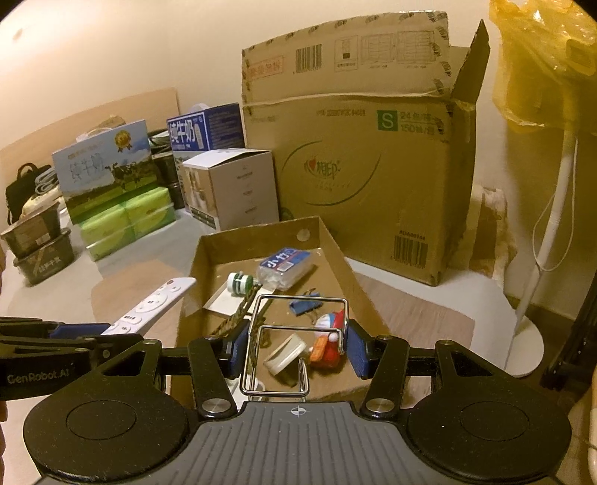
The distance between the lens and the surface at 337,26 is 0.30 m.
The z-distance from the camera to the surface at 421,394 is 0.25 m.
The surface at 362,160 has a depth from the camera of 0.38 m.
